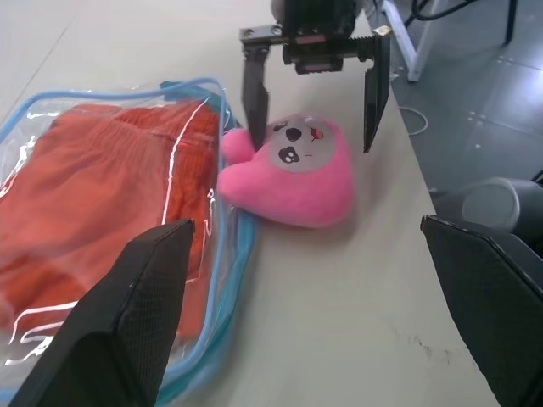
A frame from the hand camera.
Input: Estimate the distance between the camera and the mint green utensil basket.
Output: I don't see the mint green utensil basket anywhere in the frame.
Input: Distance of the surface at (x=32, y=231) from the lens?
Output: 9.2in.
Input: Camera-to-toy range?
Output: 8.8in.
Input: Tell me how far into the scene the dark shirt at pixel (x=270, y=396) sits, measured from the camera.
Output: I'd need a view that shows the dark shirt, and this one doesn't.
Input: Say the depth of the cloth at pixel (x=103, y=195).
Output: 9.8in.
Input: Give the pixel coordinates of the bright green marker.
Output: I don't see a bright green marker.
